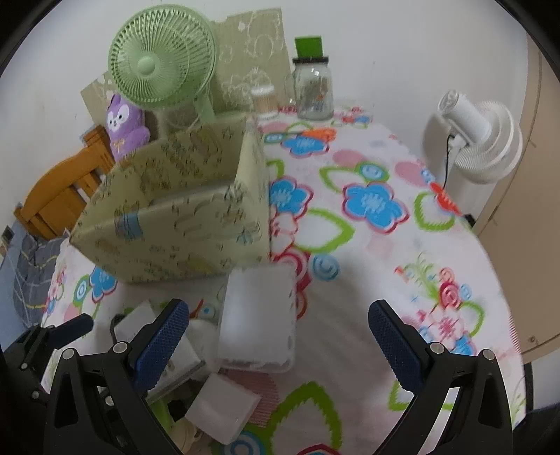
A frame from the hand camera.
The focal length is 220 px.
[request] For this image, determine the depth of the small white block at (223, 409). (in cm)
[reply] 11.2 cm
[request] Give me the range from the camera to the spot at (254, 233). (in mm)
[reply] 158 mm
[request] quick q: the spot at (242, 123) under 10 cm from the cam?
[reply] no
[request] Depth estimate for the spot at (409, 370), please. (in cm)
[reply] 6.2 cm
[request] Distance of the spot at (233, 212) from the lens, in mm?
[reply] 138 mm
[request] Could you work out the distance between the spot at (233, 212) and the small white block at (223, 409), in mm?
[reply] 139 mm
